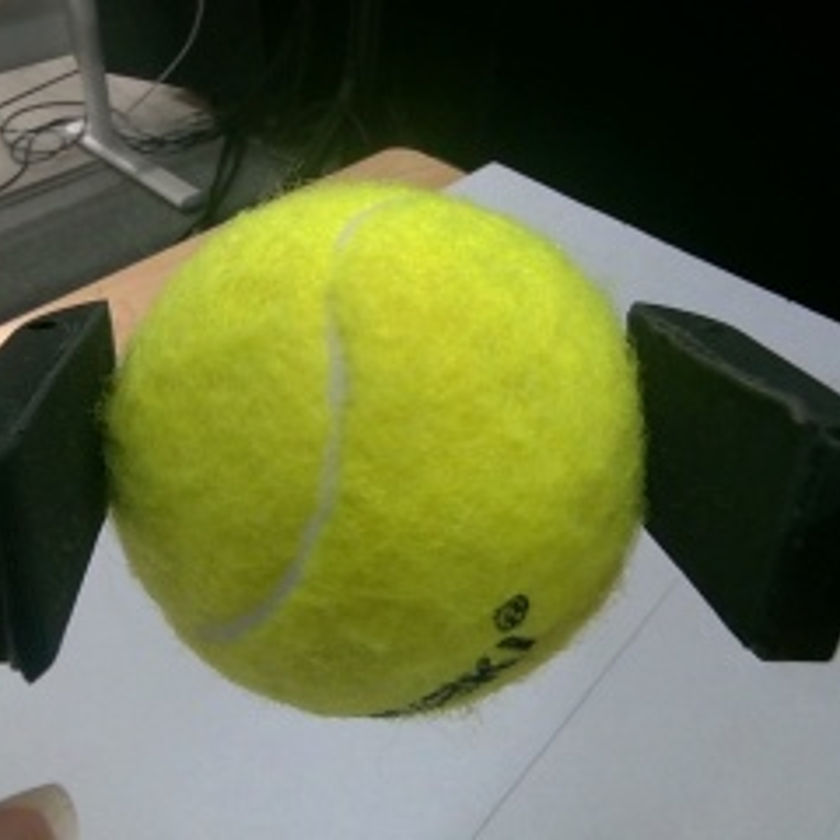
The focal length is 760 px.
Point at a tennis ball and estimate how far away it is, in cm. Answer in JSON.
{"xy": [372, 407], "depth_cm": 8.0}
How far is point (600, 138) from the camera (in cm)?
130.8
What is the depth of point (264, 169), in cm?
199.6
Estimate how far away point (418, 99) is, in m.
1.587
